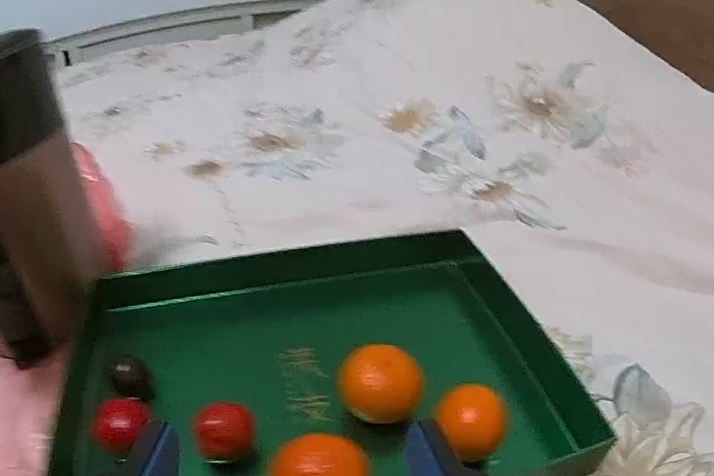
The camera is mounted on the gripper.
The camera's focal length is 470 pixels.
Operator: narrower than 8 centimeters, the orange at (x=380, y=380)?
Robot: yes
Operator: Between the orange at (x=380, y=380) and the flowered quilt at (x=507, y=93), which is nearer the lens?
Robot: orange
Operator: How far off is the green tray from whoever took this picture (centimeters)? Digits only.
Robot: 33.0
